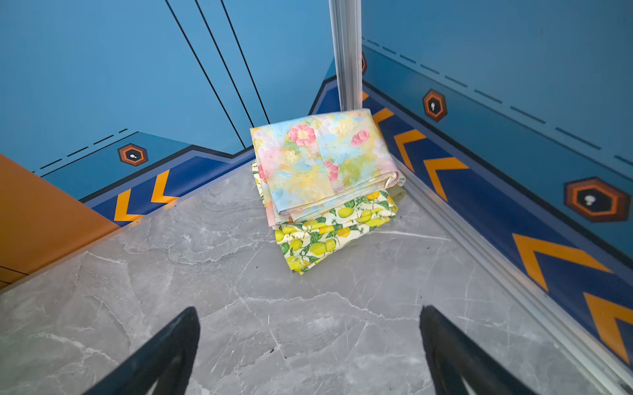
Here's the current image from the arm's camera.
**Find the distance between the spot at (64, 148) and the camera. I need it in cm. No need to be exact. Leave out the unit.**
37

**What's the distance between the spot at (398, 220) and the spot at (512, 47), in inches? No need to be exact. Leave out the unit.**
9

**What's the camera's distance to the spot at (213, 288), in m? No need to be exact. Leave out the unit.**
0.35

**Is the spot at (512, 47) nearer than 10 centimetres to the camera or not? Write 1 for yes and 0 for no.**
0

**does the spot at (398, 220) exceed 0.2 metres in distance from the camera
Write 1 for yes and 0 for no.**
1

